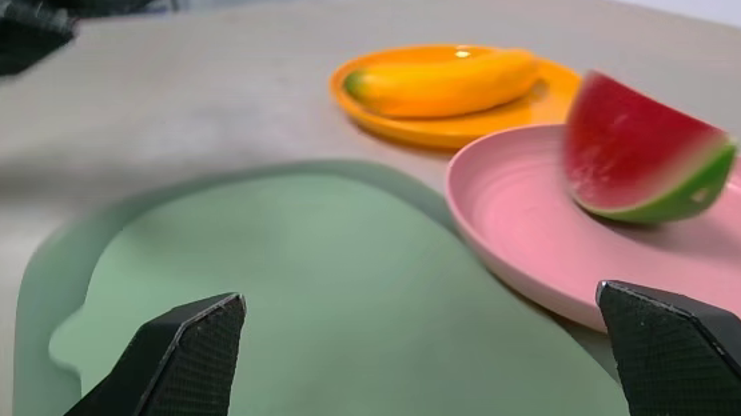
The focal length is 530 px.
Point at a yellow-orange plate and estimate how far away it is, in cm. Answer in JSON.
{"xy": [546, 103], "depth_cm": 40.2}
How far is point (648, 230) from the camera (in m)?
0.263
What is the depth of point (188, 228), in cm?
27.2
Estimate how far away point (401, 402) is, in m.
0.188
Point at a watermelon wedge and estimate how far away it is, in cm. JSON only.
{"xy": [644, 163], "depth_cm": 24.9}
